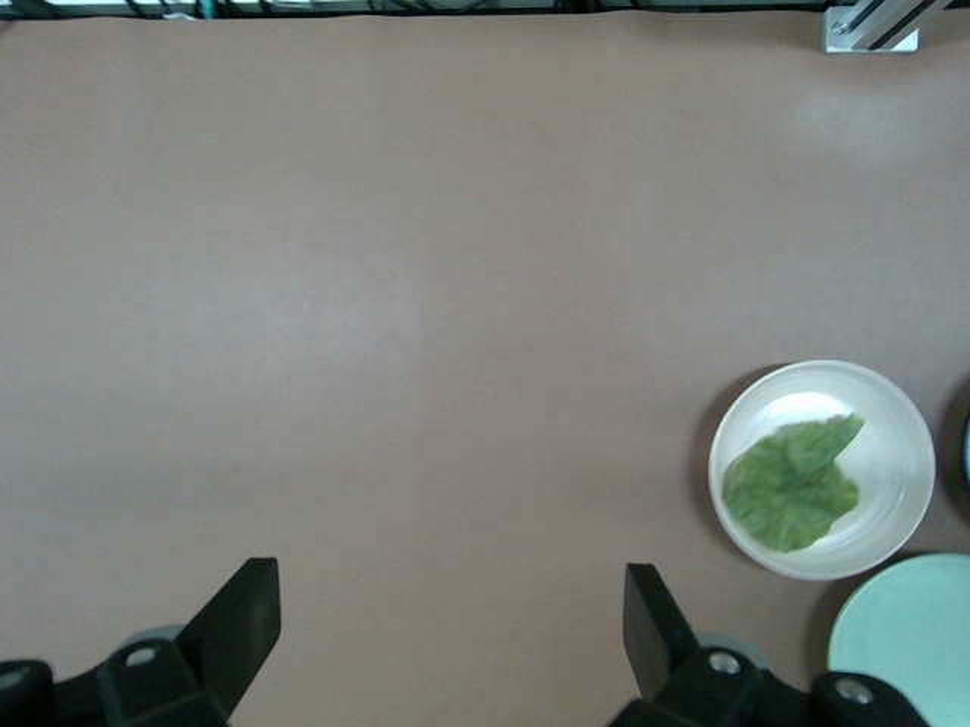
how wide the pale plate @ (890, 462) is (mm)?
201 mm

